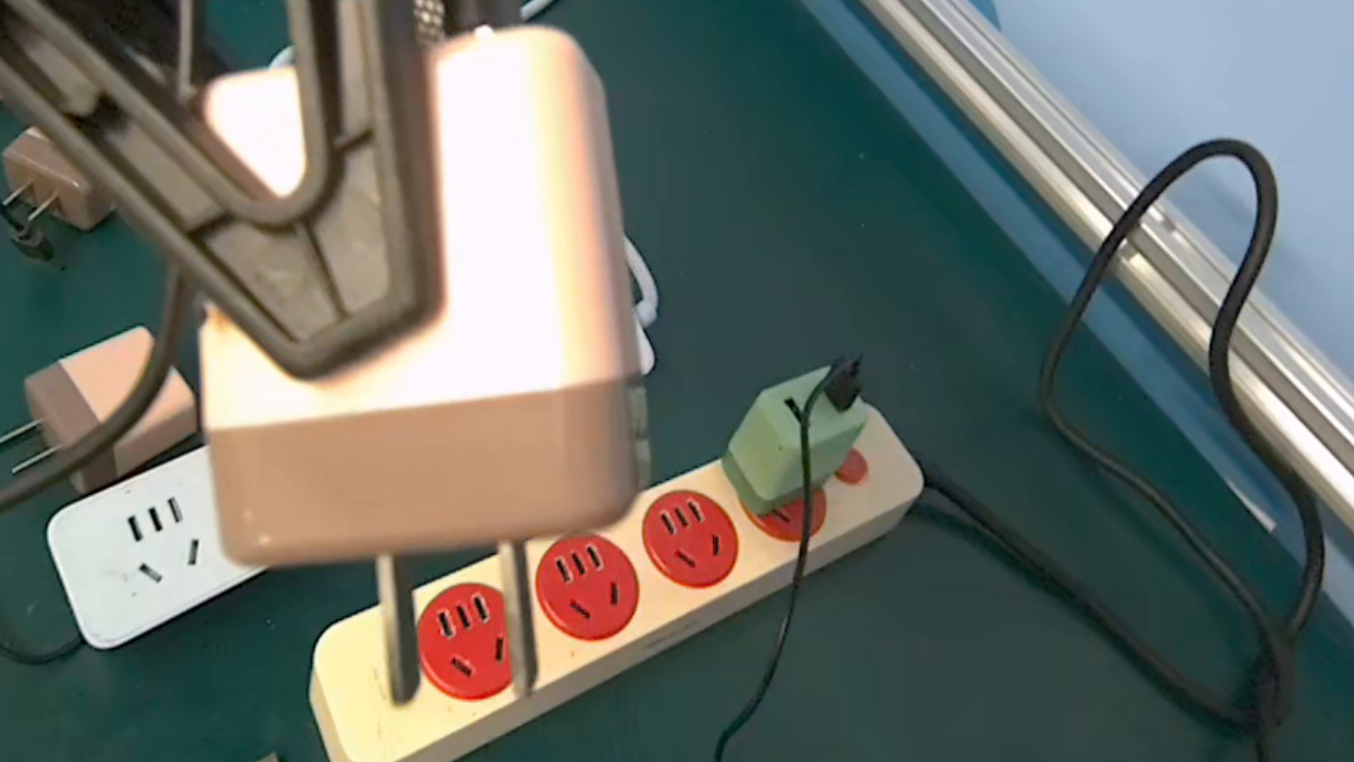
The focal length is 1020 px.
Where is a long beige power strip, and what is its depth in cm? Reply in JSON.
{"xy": [686, 552], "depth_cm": 38.3}
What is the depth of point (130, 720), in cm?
33.5
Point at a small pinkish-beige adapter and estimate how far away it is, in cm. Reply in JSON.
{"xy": [472, 438], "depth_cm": 10.1}
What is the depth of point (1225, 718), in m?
0.434
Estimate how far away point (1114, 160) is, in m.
0.535
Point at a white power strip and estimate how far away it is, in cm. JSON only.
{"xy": [137, 540], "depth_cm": 34.1}
